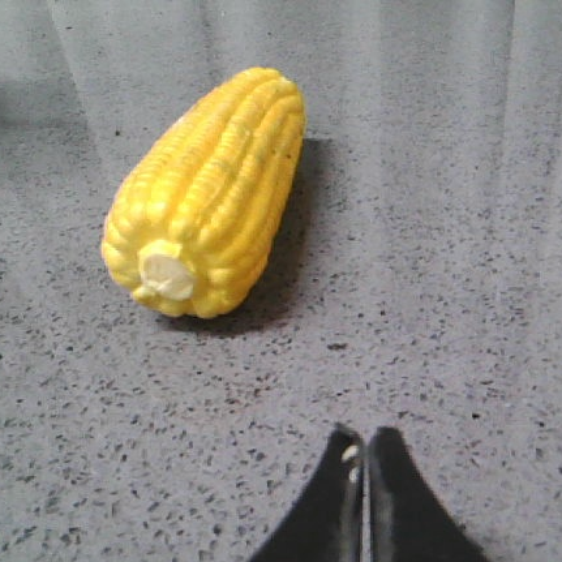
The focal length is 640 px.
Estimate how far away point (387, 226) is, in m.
0.266
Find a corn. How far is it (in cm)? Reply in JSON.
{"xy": [193, 221], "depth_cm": 18.7}
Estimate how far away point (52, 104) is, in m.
0.385
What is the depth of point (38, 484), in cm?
16.6
